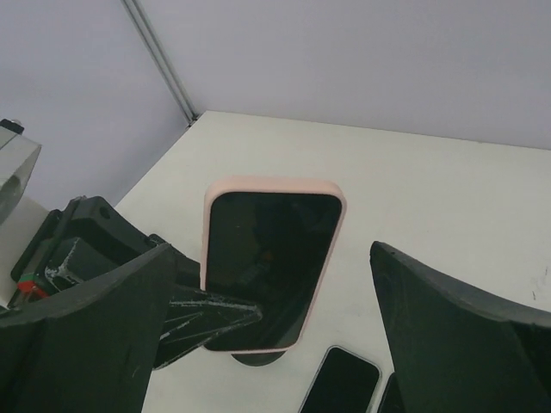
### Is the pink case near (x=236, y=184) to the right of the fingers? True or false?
False

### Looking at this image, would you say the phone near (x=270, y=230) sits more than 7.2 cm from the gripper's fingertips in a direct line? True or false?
False

